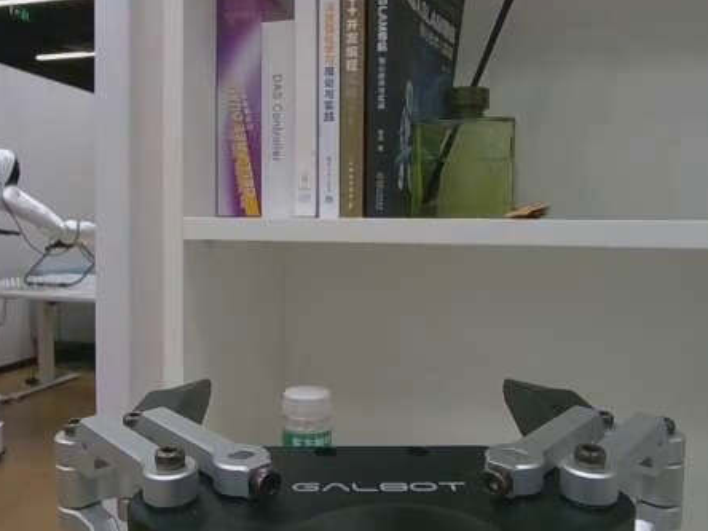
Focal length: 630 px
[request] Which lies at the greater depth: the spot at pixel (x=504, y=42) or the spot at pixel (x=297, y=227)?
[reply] The spot at pixel (x=504, y=42) is the farther one.
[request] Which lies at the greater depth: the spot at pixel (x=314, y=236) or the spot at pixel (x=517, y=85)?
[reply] The spot at pixel (x=517, y=85) is the farther one.
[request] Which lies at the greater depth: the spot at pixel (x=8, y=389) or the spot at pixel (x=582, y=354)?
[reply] The spot at pixel (x=8, y=389) is the farther one.
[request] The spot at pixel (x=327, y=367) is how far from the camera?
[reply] 28.4 inches, roughly.
